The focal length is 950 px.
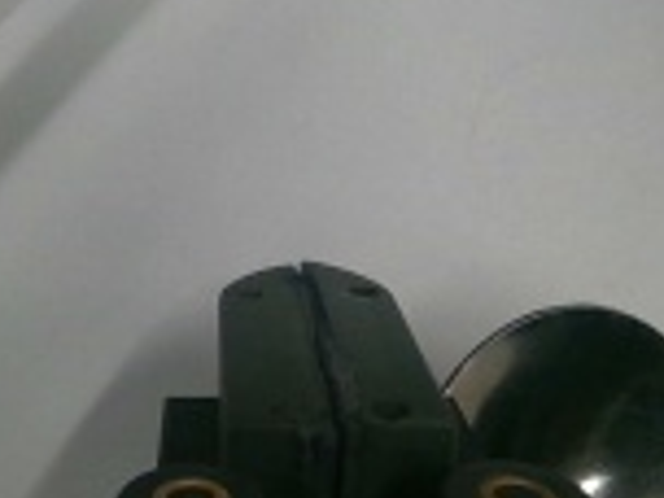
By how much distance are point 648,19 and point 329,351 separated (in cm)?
9.1

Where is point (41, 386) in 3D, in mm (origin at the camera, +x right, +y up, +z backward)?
(-35, -16, -110)

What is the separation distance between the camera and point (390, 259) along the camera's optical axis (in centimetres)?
12.5

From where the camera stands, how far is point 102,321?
0.114 metres

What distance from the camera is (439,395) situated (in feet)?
0.258

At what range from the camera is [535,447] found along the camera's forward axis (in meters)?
0.084

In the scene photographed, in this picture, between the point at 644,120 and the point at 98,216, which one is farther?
the point at 644,120

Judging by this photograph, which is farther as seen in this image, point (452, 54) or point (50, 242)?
point (452, 54)

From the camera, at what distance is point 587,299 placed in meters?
0.127

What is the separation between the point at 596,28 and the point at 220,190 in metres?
0.063

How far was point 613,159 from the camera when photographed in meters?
0.137

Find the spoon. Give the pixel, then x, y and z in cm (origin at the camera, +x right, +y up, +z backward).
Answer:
[587, 408], at (2.2, -1.4, -8.5)

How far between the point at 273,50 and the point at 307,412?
0.242 feet

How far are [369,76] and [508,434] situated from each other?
68 millimetres

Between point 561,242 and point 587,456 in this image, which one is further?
point 561,242

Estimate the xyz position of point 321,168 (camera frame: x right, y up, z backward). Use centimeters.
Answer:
(-0.2, 1.1, -12.9)

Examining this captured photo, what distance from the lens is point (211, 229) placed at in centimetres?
12.3

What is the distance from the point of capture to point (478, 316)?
4.86 inches
